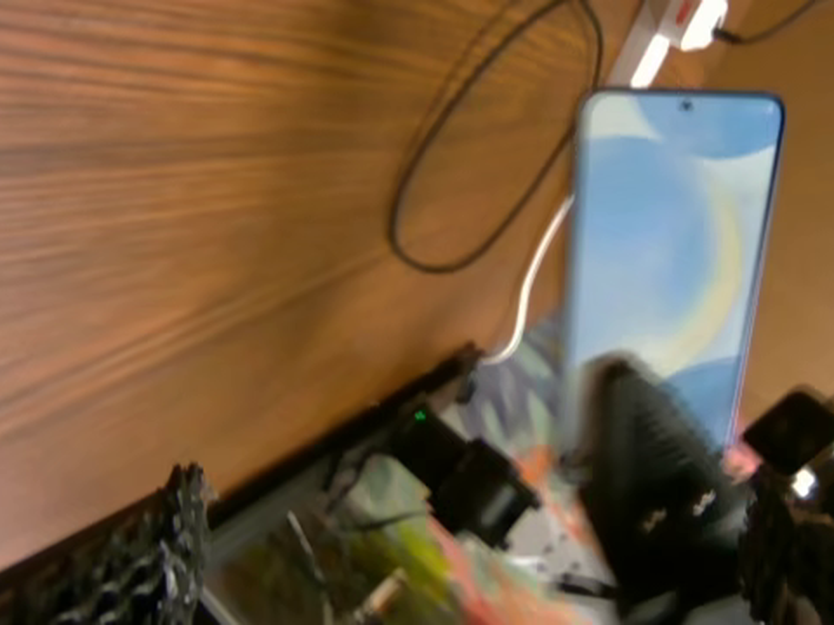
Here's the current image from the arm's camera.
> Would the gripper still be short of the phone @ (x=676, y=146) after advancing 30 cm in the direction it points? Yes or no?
No.
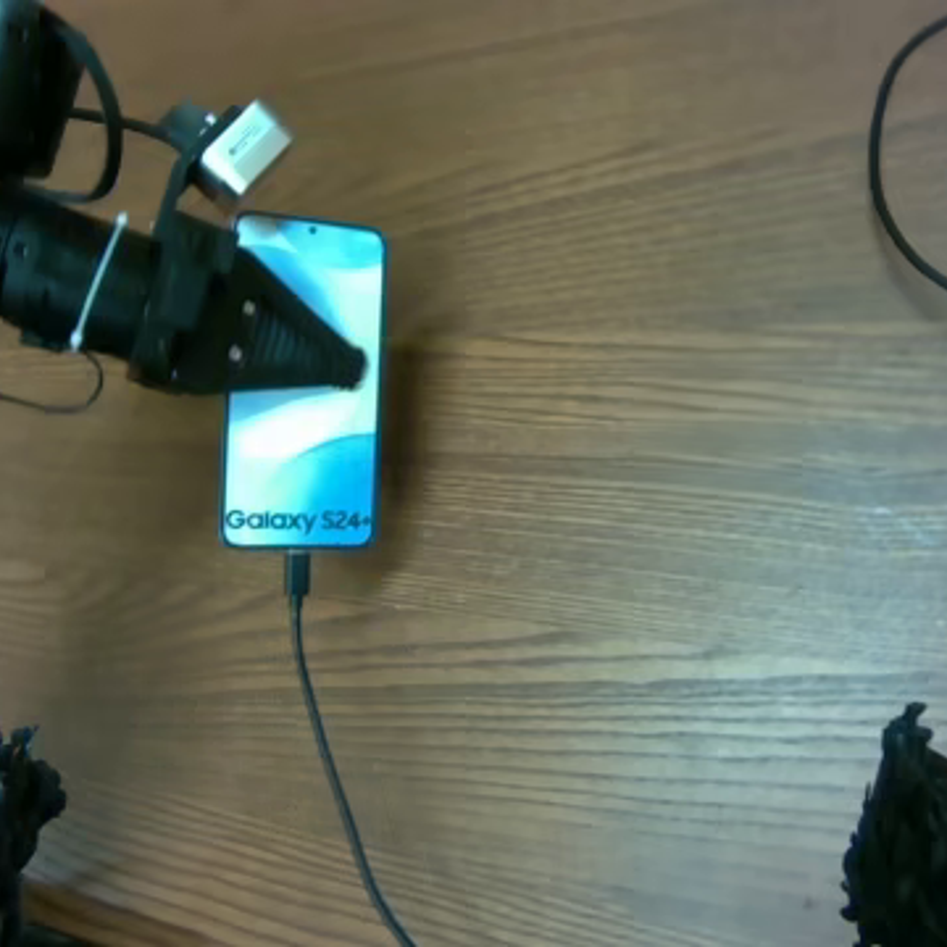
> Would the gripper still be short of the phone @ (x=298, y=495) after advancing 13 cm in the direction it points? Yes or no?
Yes.
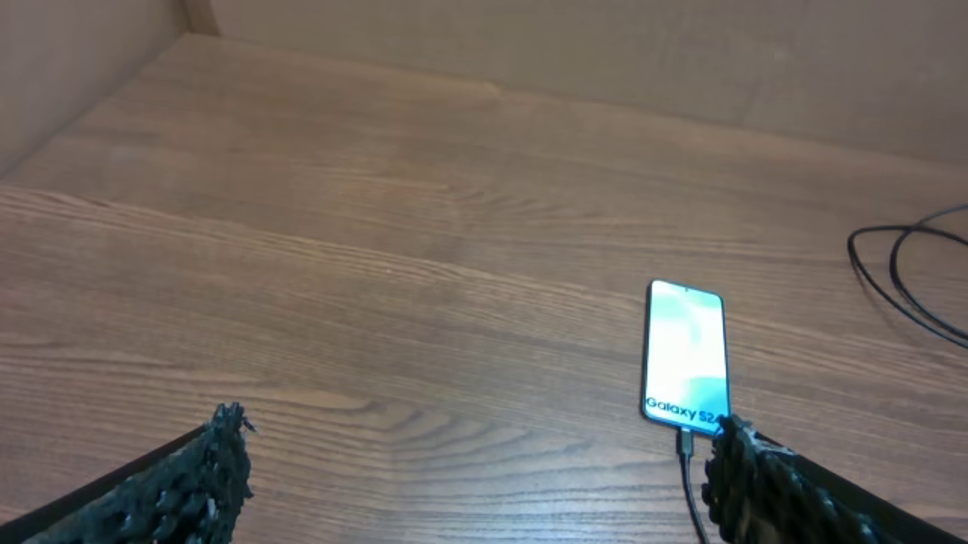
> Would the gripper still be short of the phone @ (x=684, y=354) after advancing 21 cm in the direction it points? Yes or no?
Yes.
